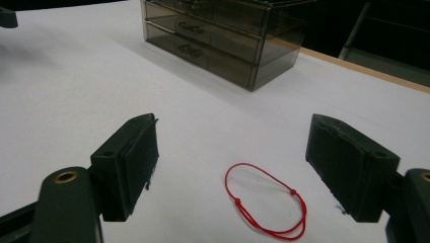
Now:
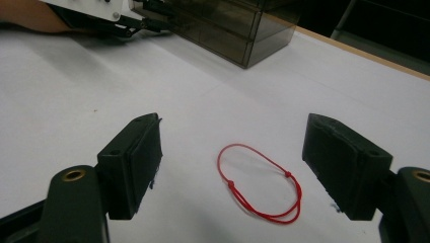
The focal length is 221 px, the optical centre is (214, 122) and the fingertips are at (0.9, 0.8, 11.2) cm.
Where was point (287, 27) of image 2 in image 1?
[291, 50]
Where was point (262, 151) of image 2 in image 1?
[268, 170]
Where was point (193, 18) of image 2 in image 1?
[201, 46]
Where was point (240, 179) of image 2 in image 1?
[247, 197]
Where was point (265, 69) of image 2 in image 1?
[271, 91]
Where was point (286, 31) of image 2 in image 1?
[290, 54]
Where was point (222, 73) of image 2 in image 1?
[229, 96]
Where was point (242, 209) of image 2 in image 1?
[249, 225]
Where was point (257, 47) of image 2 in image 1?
[261, 70]
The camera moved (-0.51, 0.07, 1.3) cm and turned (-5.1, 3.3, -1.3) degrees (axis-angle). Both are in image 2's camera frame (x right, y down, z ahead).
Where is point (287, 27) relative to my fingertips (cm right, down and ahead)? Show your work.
In image 1: (291, 50)
Lens distortion: small
With the camera's turn undone = (291, 50) rotated by (5.1, -3.3, 1.3) degrees = (281, 31)
Shift in x = 281 - 287 = -6 px, too small to triangulate
Estimated depth ≈ 30.5 cm
Right of the camera ≈ 10.2 cm
Down from the camera ≈ -13.2 cm
From the fingertips = (right, down, depth) - fingertips = (10.2, -13.2, 30.5) - (0.9, 0.8, 11.2) = (9.3, -14.0, 19.3) cm
If I closed now, would that point be between the fingertips? no
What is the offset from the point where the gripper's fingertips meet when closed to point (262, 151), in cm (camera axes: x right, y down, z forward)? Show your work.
In image 1: (268, 170)
Lens distortion: small, but the point shifts too little to triangulate reliably
Estimated depth ≈ 17.9 cm
Right of the camera = (x - centre x) × depth / focal length = (262 - 214) × 17.9 / 221 = 3.9 cm
Down from the camera = (y - centre y) × depth / focal length = (151 - 122) × 17.9 / 221 = 2.3 cm
From the fingertips = (right, down, depth) - fingertips = (3.9, 2.3, 17.9) - (0.9, 0.8, 11.2) = (3.0, 1.5, 6.7) cm
If I closed now, would that point be between the fingertips? no
